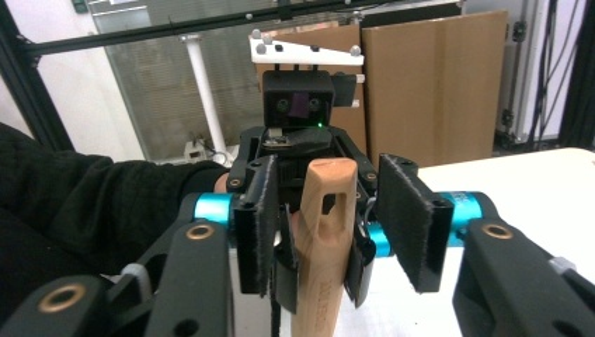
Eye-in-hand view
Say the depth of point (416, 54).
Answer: 152.7 centimeters.
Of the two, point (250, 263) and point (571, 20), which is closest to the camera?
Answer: Point (250, 263).
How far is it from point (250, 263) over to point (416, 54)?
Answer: 168.4 centimeters.
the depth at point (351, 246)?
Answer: 12.0 centimeters.
